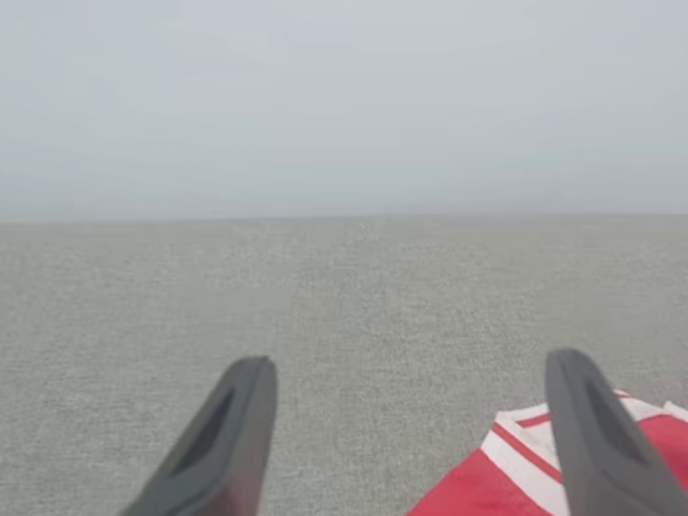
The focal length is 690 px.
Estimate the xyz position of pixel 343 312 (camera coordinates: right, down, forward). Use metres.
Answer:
(0.000, 0.030, 0.376)

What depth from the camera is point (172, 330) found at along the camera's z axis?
0.366 meters

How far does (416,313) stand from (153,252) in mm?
179

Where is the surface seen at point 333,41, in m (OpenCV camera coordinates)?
(-0.008, -0.185, 0.614)

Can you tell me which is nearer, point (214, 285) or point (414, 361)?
point (414, 361)

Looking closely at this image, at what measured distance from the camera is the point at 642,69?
63.3cm

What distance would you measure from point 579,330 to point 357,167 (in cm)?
35.9

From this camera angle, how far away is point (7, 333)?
14.55 inches

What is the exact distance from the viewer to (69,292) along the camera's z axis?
1.327 feet

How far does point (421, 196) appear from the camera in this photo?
2.264 feet

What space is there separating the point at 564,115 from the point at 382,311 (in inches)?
14.74

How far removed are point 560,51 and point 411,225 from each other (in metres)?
0.258

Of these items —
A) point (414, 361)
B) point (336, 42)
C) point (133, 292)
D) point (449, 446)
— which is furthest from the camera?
point (336, 42)

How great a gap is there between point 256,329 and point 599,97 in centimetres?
44.4

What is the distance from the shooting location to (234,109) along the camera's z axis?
2.107 ft

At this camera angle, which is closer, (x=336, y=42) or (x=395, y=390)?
(x=395, y=390)

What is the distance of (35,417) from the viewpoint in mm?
313

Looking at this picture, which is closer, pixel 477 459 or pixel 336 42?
pixel 477 459

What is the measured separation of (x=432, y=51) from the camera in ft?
2.035

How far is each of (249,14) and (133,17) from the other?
0.303 ft

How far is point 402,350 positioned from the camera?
0.345 m

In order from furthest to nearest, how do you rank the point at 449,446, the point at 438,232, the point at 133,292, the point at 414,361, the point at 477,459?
the point at 438,232 → the point at 133,292 → the point at 414,361 → the point at 449,446 → the point at 477,459

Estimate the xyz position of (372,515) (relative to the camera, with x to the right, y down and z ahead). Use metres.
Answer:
(0.010, 0.100, 0.259)
